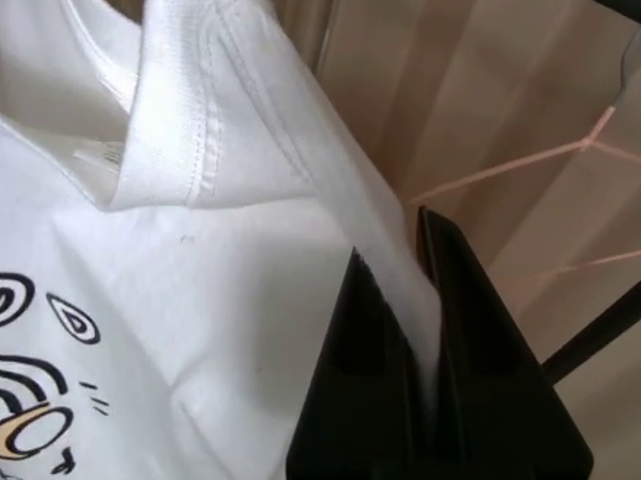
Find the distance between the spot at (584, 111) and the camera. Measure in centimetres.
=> around 53.4 cm
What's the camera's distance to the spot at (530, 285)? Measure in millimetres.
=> around 764 mm
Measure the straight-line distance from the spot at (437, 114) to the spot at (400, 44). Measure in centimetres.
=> around 10.6 cm
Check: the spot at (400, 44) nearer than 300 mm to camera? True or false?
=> false
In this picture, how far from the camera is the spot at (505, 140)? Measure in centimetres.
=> around 61.4 cm
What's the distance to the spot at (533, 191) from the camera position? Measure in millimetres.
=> around 645 mm
